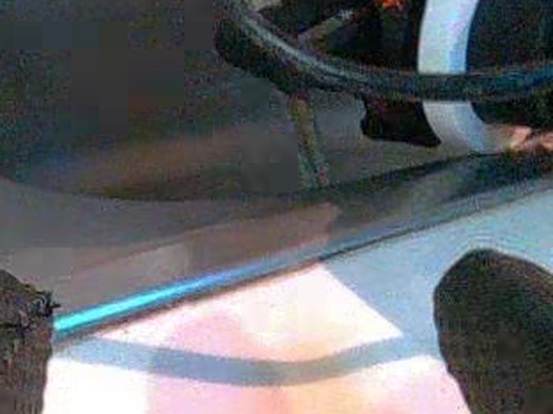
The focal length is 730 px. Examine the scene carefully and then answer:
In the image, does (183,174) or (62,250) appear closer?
(62,250)

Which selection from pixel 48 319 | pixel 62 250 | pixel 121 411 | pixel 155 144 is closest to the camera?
pixel 48 319

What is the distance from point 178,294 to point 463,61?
10.7 centimetres

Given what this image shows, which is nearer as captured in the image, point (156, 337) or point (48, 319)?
point (48, 319)

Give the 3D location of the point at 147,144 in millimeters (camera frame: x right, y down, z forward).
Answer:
(-105, -49, 568)

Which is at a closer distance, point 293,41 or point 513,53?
point 293,41

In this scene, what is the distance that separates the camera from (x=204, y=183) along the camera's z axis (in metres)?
0.573

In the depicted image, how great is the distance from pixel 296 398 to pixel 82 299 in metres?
0.059

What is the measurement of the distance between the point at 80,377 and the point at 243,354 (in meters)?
0.039

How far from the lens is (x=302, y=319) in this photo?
7.19 inches

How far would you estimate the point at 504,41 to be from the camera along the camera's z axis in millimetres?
207

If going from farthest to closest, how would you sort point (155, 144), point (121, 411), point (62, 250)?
point (155, 144) > point (62, 250) > point (121, 411)

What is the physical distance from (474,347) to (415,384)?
0.074 metres

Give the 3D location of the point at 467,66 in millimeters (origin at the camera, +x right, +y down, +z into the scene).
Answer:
(54, -40, 216)

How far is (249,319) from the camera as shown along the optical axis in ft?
0.593

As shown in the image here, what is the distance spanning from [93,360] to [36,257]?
43 mm

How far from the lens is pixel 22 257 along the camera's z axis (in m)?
0.192

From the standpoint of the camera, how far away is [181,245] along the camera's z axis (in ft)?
0.652

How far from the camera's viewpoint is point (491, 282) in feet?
0.322

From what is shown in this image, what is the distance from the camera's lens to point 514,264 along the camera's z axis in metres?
0.100

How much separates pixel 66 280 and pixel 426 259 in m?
0.100

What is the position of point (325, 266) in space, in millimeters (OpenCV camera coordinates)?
(13, 17, 200)

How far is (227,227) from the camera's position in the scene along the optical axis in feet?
0.675
